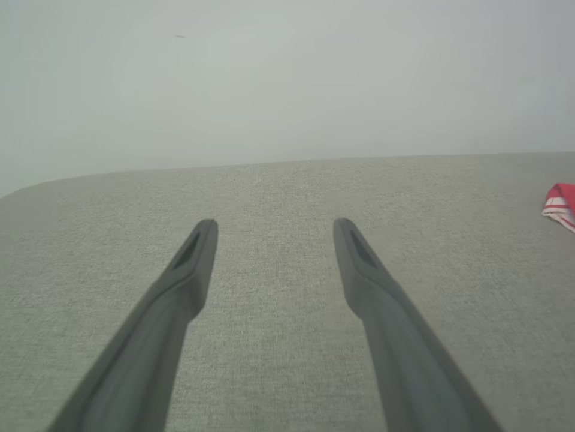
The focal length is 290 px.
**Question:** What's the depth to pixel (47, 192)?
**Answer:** 0.393 m

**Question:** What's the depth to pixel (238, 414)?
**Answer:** 0.157 m

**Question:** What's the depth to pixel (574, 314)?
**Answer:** 0.190 m

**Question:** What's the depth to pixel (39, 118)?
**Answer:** 0.561 m

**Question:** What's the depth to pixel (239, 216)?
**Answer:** 0.300 m

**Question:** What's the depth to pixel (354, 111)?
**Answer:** 0.569 m

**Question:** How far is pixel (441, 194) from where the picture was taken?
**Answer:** 0.315 m

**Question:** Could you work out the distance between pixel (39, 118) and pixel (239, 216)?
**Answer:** 0.552 m

